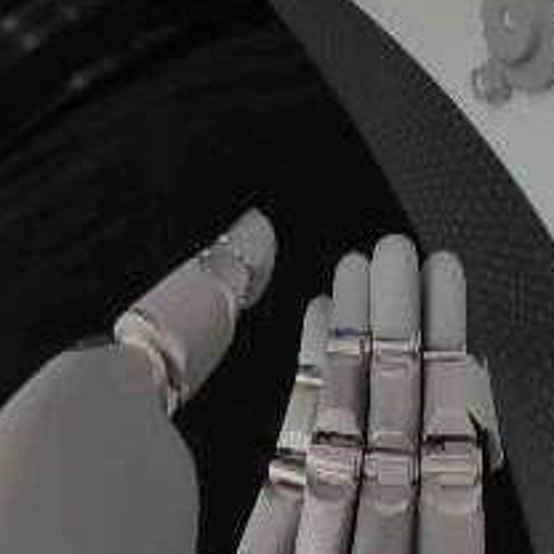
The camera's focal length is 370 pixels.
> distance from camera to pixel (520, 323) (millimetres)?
222
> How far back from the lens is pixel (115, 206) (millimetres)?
965
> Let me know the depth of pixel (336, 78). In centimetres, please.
41.9
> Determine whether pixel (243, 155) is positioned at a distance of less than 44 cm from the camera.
no
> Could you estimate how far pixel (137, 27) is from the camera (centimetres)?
114.5
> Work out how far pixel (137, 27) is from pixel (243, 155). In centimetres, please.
62.6
